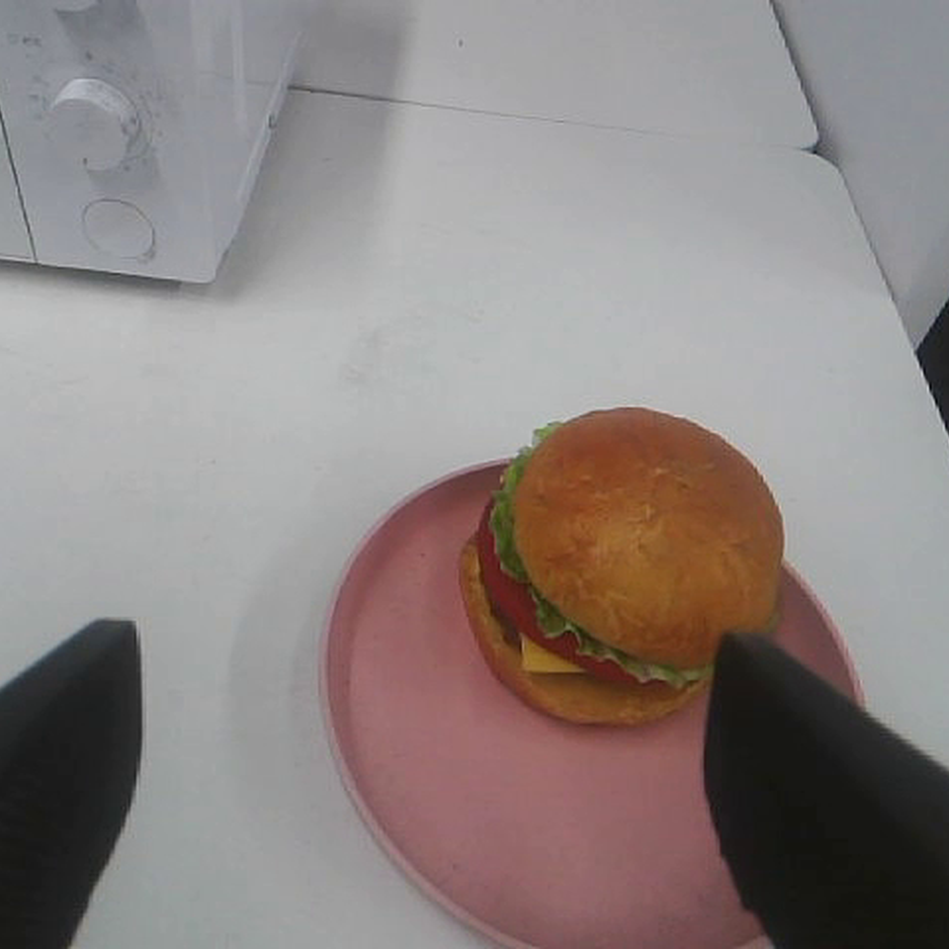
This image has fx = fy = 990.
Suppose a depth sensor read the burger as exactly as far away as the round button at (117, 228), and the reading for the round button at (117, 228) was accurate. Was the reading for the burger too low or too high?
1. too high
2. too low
1. too high
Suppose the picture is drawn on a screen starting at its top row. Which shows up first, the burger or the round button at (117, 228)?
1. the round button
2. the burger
1. the round button
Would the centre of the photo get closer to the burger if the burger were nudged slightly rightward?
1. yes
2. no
2. no
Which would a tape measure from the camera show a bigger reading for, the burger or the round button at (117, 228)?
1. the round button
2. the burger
1. the round button
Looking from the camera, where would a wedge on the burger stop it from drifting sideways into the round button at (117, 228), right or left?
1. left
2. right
1. left
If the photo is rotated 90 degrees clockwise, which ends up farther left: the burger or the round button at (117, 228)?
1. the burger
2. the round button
1. the burger
